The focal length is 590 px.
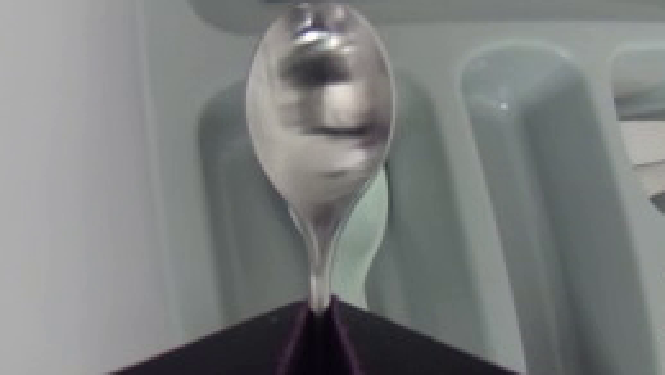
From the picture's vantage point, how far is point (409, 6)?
0.640ft

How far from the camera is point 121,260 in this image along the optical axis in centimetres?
14.6

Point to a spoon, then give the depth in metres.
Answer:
(317,114), 0.100 metres

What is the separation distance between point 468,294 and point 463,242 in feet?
0.040

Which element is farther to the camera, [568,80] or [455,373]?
[568,80]

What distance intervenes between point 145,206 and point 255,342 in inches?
3.43

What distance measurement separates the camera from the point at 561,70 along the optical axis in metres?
0.155

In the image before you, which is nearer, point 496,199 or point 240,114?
point 240,114

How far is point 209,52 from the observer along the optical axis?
0.131 meters

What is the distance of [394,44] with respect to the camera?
5.53 inches

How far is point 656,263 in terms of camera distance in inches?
5.57

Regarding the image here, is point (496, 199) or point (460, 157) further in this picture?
point (496, 199)

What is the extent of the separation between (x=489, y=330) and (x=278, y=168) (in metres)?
0.063

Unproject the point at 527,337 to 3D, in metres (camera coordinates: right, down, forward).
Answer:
(0.059, 0.046, 0.165)

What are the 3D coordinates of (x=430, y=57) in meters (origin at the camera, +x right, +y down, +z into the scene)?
(0.024, -0.032, 0.142)

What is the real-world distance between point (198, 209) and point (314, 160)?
0.034m

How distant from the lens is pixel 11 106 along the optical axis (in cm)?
14.7

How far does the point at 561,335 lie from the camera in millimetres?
165
